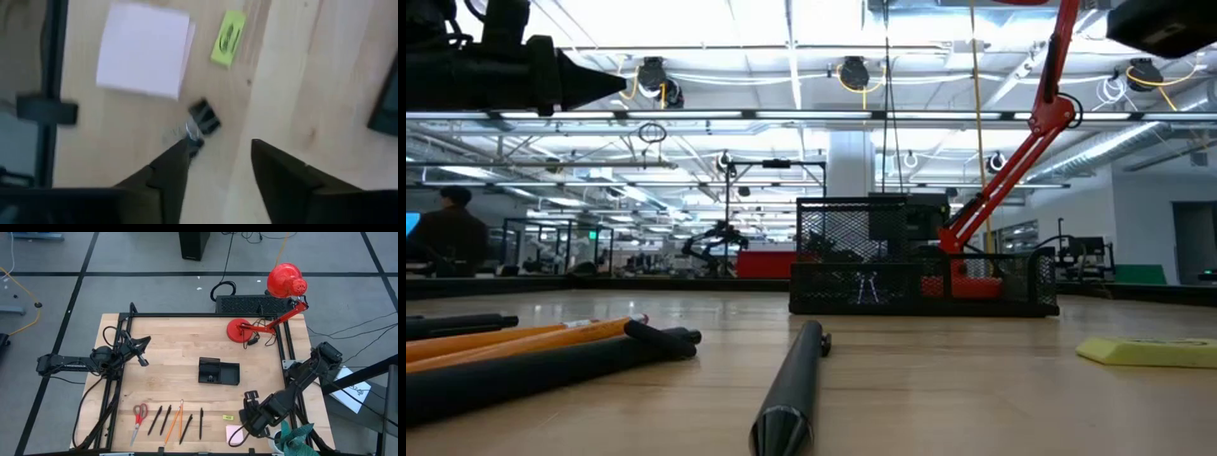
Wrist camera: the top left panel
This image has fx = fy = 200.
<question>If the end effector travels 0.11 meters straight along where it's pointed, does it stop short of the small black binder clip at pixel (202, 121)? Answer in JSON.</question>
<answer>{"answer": false}</answer>
